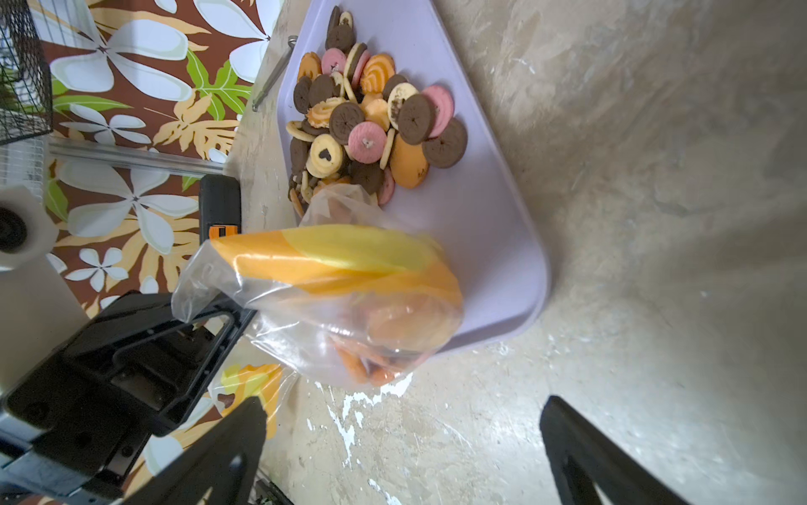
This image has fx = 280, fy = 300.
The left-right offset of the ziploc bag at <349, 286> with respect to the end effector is 26 mm to the left.
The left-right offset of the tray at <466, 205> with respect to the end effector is 41 mm to the right.
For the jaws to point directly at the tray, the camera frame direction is up.
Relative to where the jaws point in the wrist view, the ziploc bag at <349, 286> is 13 mm up.
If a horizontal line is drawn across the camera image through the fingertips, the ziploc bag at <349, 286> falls above it.
